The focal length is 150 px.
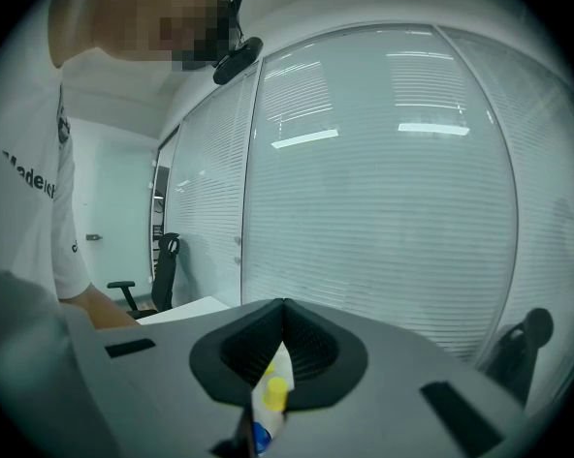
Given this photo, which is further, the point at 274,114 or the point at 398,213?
the point at 274,114

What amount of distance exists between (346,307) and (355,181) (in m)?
0.427

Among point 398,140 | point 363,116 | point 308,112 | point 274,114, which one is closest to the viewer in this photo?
point 398,140

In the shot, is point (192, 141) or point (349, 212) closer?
point (349, 212)

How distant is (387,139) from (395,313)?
0.566m

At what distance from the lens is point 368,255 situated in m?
0.426

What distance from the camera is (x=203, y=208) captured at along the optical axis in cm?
82.8

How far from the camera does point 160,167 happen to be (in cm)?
154.7

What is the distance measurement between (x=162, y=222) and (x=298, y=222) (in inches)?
83.23

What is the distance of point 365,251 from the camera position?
0.432 m

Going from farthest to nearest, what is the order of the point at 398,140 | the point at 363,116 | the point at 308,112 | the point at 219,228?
the point at 219,228 → the point at 308,112 → the point at 363,116 → the point at 398,140

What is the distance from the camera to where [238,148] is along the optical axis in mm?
697

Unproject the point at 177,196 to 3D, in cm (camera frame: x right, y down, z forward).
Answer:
(-89.9, -27.6, 102.5)

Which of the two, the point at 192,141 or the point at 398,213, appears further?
the point at 192,141

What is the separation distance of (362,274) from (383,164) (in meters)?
0.361

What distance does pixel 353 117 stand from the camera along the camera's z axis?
0.434m

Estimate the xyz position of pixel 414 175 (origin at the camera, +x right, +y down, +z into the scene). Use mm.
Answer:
(391, -163, 355)

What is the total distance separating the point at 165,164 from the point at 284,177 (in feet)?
6.125

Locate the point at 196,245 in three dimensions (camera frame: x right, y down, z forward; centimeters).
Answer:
(-59.6, 10.8, 86.6)

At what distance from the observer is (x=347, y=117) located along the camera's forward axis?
1.458 ft

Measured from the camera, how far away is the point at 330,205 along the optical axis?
1.586 feet

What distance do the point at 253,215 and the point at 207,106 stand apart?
1.125 meters

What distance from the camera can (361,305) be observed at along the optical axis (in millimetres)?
432
